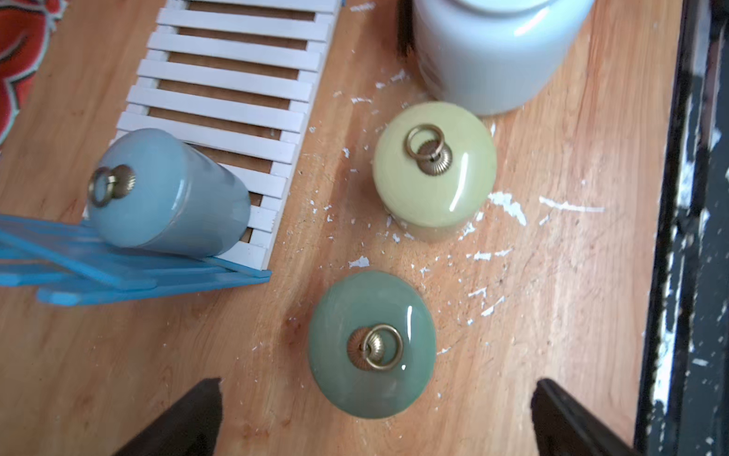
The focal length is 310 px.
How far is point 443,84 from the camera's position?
25.1cm

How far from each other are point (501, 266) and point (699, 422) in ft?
0.538

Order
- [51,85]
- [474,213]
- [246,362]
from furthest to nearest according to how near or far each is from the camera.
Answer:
1. [51,85]
2. [246,362]
3. [474,213]

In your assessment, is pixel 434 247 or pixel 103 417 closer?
pixel 434 247

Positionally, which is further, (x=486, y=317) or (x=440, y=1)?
(x=486, y=317)

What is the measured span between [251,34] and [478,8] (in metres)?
0.256

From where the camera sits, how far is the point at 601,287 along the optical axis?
9.67 inches

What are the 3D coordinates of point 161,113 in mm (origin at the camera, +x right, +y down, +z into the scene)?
(-227, -121, 352)

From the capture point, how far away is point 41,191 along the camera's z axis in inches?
14.69

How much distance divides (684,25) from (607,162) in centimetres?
14.1

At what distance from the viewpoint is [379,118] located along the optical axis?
0.999ft

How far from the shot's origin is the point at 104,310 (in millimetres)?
330

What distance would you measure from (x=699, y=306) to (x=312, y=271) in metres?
0.308

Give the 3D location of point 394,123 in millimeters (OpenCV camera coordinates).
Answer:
(20, -66, 207)

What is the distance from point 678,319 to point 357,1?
1.297 ft

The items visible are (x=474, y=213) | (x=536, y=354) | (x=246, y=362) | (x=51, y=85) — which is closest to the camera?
(x=474, y=213)

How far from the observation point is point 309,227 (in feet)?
0.985

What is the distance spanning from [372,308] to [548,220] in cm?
17.4

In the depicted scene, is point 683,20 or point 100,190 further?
point 683,20

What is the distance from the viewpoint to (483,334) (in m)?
0.258

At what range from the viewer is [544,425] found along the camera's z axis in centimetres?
8.4

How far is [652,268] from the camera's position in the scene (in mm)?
240

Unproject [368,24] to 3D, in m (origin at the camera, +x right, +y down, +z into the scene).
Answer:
(0.004, -0.201, 0.323)
